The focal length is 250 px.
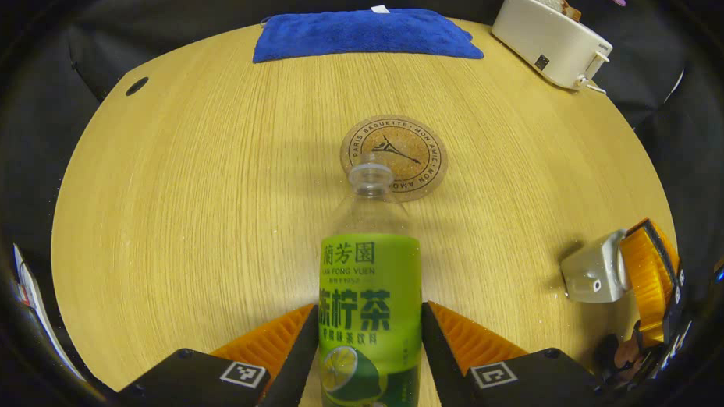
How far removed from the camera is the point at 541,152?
7.71 inches

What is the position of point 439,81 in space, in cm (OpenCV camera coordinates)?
(8.0, -14.6, 22.3)

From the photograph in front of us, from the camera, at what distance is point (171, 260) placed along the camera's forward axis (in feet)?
0.45

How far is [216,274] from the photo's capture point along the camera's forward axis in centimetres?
13.9

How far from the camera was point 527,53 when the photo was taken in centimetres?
26.5

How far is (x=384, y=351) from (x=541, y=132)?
0.888 ft

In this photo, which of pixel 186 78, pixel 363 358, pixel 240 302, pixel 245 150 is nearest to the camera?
pixel 363 358

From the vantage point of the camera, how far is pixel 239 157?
0.17 m

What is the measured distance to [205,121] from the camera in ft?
0.61

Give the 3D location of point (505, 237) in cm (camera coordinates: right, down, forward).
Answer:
(10.8, 2.8, 16.4)

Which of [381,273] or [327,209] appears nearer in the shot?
[381,273]

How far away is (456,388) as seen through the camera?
2.49 inches

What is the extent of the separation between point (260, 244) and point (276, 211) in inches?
1.06

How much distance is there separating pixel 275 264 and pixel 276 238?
1.9 cm

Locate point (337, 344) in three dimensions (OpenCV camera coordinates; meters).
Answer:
(-0.012, 0.076, 0.100)

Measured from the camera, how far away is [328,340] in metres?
0.10

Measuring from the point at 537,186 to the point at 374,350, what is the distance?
196 mm

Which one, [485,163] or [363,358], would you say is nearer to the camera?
[363,358]

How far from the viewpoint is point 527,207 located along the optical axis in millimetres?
174

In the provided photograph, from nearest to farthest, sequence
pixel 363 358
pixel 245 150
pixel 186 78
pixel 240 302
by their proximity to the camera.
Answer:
pixel 363 358 → pixel 240 302 → pixel 245 150 → pixel 186 78

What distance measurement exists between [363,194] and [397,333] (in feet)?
0.29

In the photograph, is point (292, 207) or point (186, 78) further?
point (186, 78)

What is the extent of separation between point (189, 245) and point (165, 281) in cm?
4.1
